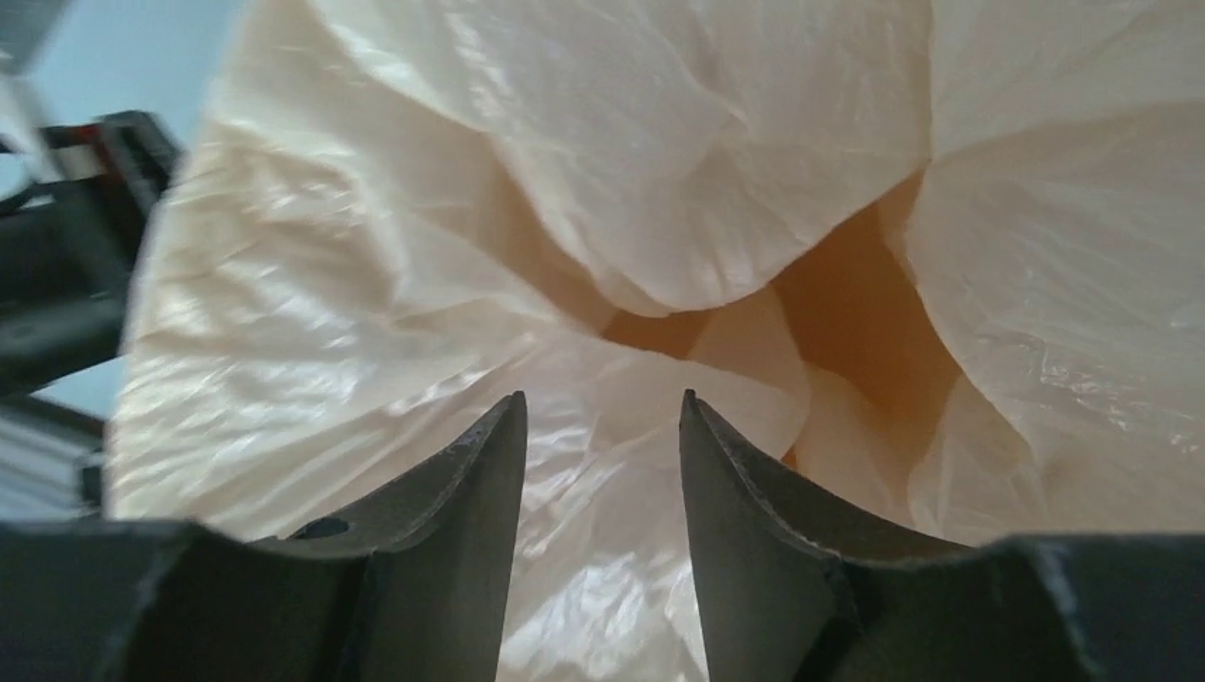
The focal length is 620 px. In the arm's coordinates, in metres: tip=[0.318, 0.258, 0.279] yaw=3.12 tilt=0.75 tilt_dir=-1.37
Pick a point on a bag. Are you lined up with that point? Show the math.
Bag: at (830, 212)
Going straight down, the gripper lands at: (616, 390)
Offset right in the image ≈ 0.055 m
Offset up in the image ≈ 0.048 m
Image right, in the arm's axes = (cos(yaw), sin(yaw)) = (cos(3.12), sin(3.12)) = (-1.000, 0.022)
Image up, in the arm's axes = (-sin(yaw), cos(yaw)) = (-0.022, -1.000)
Move = offset right × image right + offset up × image up = 0.055 × (-1.000, 0.022) + 0.048 × (-0.022, -1.000) = (-0.056, -0.047) m
New position = tip + move = (0.318, 0.258) + (-0.056, -0.047) = (0.262, 0.211) m
Distance to move = √((-0.056)² + (-0.047)²) = 0.073 m
Lined up (within 0.02 m)? 0.073 ≥ 0.02, so no
